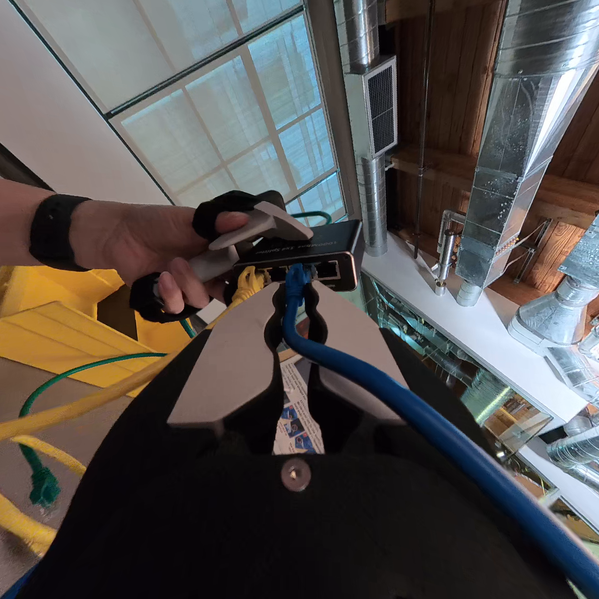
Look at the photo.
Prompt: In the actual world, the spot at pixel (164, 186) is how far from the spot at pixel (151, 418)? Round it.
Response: 307 cm

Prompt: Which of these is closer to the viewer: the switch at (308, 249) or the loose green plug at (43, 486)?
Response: the switch

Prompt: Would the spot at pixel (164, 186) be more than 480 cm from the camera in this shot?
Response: no

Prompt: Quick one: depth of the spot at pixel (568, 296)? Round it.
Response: 188 cm

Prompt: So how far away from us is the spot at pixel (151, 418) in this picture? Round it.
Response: 6 cm

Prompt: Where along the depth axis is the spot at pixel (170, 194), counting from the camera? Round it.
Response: 263 cm

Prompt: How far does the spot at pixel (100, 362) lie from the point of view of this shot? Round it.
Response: 33 cm

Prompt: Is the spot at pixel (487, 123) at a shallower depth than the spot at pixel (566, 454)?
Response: yes

